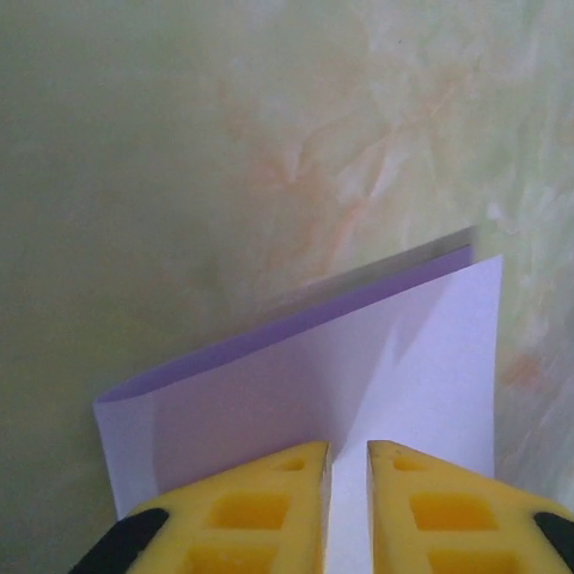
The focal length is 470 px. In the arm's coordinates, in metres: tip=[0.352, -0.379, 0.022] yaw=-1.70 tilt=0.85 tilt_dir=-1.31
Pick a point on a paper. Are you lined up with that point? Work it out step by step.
Paper: at (389, 361)
Where the gripper would land if it went straight down: (330, 424)
Gap right in the picture ~ 0.018 m
Gap up in the picture ~ 0.009 m
Picture right, in the arm's axes = (cos(yaw), sin(yaw)) = (cos(-1.70), sin(-1.70)) = (-0.129, -0.992)
Picture up, in the arm's axes = (-sin(yaw), cos(yaw)) = (0.992, -0.129)
Move = gap right * picture right + gap up * picture up = 0.018 * (-0.129, -0.992) + 0.009 * (0.992, -0.129) = (0.007, -0.019) m
Target = tip + move = (0.352, -0.379) + (0.007, -0.019) = (0.359, -0.398) m
Distance to move = sqrt(0.007**2 + (-0.019)**2) = 0.02025 m
Lined up (within 0.02 m)? 0.02025 >= 0.02, so no
